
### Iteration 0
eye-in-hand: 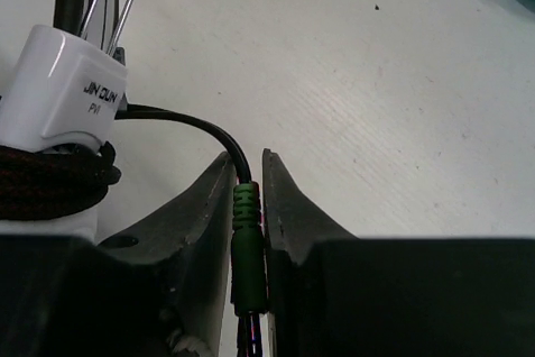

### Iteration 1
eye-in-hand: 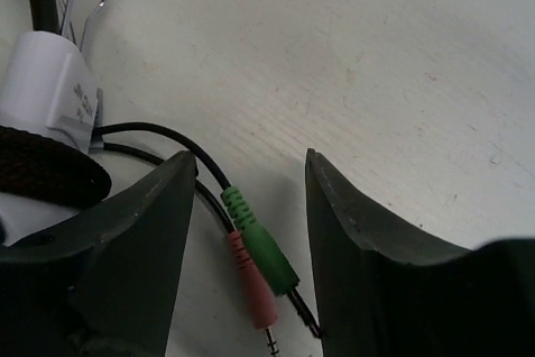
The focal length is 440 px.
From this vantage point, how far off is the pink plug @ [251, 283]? 157 millimetres.
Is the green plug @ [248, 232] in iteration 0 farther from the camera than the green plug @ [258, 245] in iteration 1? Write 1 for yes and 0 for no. 0
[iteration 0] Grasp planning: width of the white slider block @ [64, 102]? 29 millimetres.
